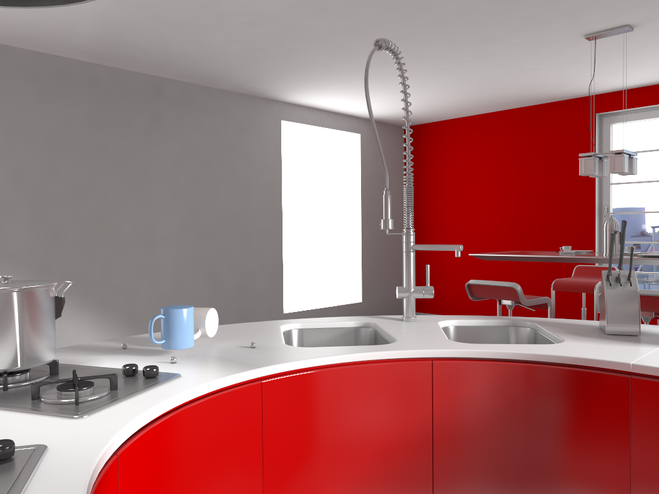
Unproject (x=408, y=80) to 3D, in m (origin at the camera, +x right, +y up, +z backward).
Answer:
(0.74, 1.57, -5.37)

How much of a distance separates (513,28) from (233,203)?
304cm

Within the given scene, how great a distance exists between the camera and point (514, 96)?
19.8 ft

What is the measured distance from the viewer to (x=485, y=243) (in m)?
6.94

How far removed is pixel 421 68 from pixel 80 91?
2.86 m

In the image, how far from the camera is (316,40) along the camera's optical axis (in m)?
4.21

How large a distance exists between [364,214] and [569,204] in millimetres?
2374

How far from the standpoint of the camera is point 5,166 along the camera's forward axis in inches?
167

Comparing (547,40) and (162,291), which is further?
(162,291)

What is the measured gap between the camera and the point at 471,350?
1453 mm

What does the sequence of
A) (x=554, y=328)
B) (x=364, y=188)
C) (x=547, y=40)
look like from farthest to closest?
(x=364, y=188), (x=547, y=40), (x=554, y=328)

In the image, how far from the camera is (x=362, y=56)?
463cm

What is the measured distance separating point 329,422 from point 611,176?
18.5 ft

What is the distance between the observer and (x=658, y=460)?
1.26m

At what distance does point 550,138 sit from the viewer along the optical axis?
6352mm

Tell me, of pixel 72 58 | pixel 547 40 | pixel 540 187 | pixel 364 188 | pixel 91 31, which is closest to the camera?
pixel 91 31

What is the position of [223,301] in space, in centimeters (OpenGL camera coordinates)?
(-105, -54, -566)

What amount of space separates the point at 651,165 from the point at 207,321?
565 cm

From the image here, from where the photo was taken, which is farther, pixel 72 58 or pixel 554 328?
pixel 72 58

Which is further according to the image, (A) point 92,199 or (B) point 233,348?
(A) point 92,199

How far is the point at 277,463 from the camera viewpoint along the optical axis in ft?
4.31

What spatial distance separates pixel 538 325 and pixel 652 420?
579 millimetres

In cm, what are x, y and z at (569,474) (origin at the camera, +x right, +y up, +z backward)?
(58, -55, -138)
